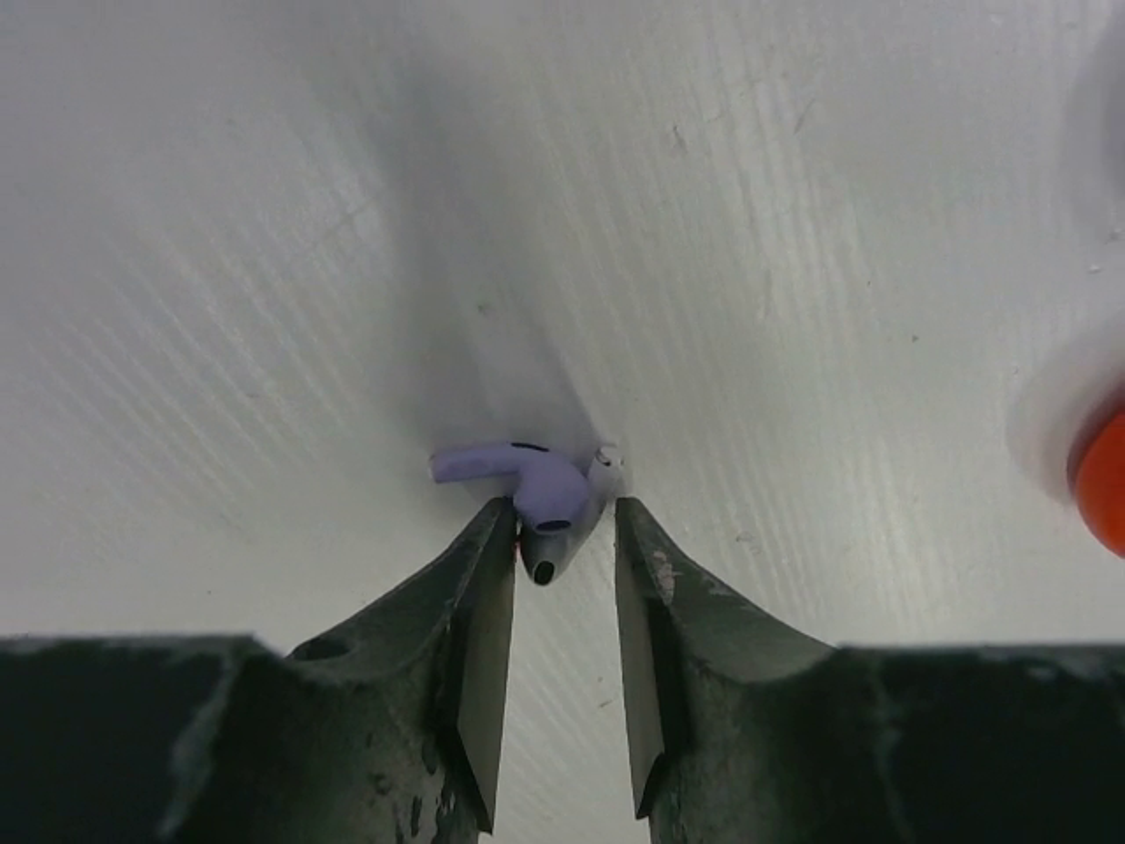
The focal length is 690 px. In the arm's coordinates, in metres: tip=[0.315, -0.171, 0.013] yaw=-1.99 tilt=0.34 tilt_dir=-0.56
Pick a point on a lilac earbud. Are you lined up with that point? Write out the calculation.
Lilac earbud: at (552, 491)
Spot straight below the gripper: (562, 509)
Offset right in the image ≈ -0.002 m
Offset up in the image ≈ 0.008 m
Image right, in the arm's axes = (cos(yaw), sin(yaw)) = (cos(-1.99), sin(-1.99)) = (-0.407, -0.913)
Image up, in the arm's axes = (-sin(yaw), cos(yaw)) = (0.913, -0.407)
Move = offset right × image right + offset up × image up = -0.002 × (-0.407, -0.913) + 0.008 × (0.913, -0.407) = (0.008, -0.001) m
New position = tip + move = (0.315, -0.171) + (0.008, -0.001) = (0.323, -0.172) m
Distance to move = √(0.008² + (-0.001)²) = 0.008 m
Lined up (within 0.02 m)? 0.008 < 0.02, so yes
